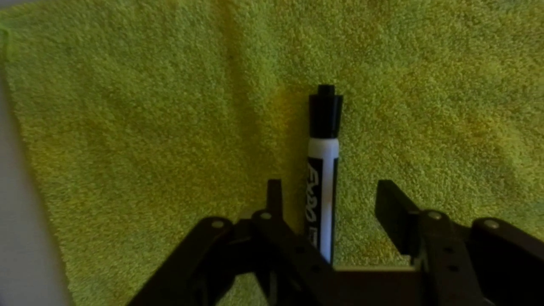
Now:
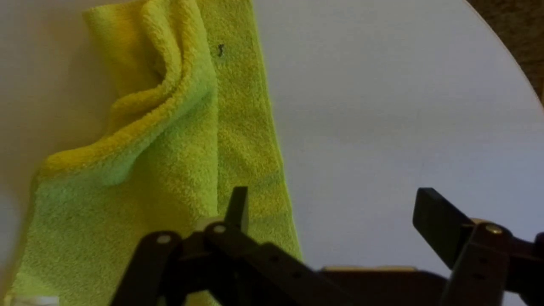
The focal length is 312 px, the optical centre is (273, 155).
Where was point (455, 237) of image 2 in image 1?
on the gripper
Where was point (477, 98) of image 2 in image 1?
out of view
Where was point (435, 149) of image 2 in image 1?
out of view
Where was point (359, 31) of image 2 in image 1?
out of view
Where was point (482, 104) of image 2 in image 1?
out of view
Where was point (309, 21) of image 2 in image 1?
out of view
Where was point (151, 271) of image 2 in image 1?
on the gripper
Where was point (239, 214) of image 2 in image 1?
on the gripper
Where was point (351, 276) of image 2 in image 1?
on the gripper
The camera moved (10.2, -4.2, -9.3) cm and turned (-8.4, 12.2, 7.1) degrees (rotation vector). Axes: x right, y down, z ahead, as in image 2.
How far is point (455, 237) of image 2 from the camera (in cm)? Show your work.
Match in image 1: it moves with the camera, so can't triangulate
Depth by eye ≈ 12.6 cm
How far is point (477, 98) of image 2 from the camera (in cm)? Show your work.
Match in image 1: out of view, so can't triangulate
Depth by eye ≈ 33.1 cm
